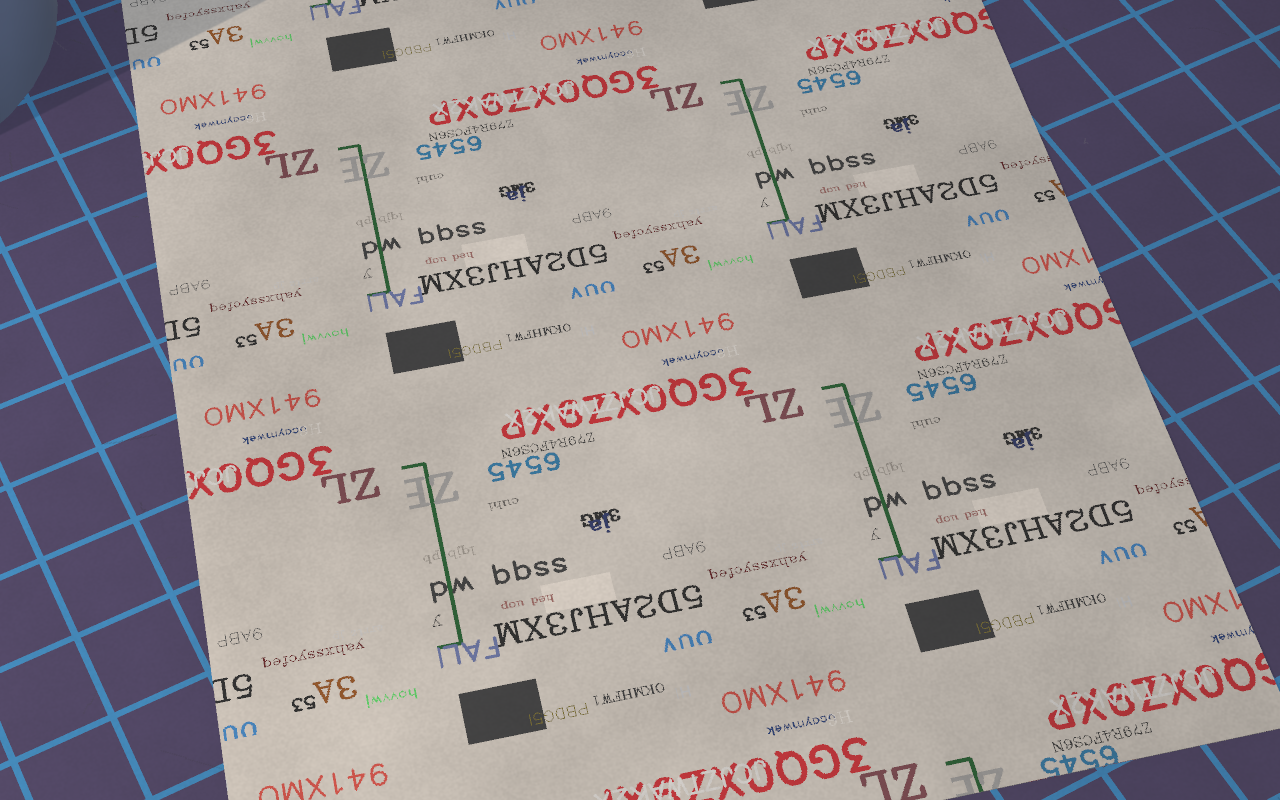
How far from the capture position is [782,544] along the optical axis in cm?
49.5

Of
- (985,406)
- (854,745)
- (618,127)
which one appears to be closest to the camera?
(854,745)

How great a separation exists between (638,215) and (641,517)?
8.3 centimetres

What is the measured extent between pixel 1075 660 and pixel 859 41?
17.7 cm

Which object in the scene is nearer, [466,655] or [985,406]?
[466,655]

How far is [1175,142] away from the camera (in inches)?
22.03

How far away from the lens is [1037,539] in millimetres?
495

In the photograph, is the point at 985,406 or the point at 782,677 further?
the point at 985,406

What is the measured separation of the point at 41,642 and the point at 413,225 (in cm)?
13.1

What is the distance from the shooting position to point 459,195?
0.55 meters

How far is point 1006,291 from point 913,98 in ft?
0.20

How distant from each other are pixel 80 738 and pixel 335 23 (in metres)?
0.20

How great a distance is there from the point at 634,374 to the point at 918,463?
66 mm

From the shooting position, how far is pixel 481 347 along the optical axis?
1.725 ft

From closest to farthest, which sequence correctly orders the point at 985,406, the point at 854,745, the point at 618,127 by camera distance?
1. the point at 854,745
2. the point at 985,406
3. the point at 618,127

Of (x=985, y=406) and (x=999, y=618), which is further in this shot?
(x=985, y=406)

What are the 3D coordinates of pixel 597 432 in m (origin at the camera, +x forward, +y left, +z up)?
(0.512, 0.009, -0.007)

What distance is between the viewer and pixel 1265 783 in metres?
0.46

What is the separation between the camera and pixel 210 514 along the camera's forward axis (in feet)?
1.64

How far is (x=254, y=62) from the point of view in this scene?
0.58m

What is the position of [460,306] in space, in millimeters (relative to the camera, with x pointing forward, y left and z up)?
(533, 41, 21)

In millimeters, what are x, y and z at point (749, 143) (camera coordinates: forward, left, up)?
(560, -26, 61)

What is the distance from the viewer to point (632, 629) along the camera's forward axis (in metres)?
0.48
